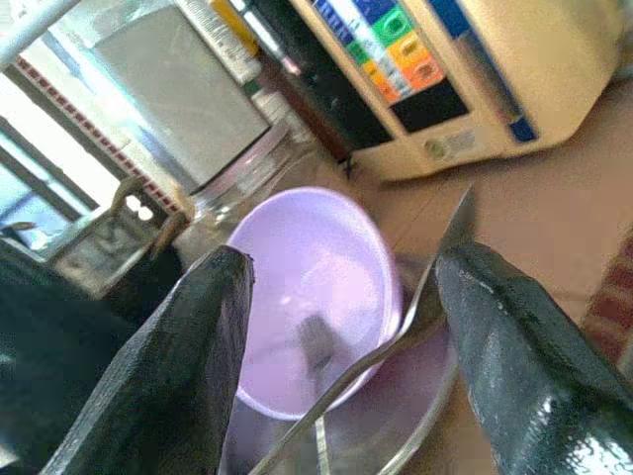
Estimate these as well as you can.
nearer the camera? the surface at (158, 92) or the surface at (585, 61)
the surface at (585, 61)
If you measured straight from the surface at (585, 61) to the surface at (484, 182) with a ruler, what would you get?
10.4 cm
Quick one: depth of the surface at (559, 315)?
6.7 cm
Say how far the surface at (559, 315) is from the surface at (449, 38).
23.1 cm
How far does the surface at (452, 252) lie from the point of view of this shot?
9.4 cm
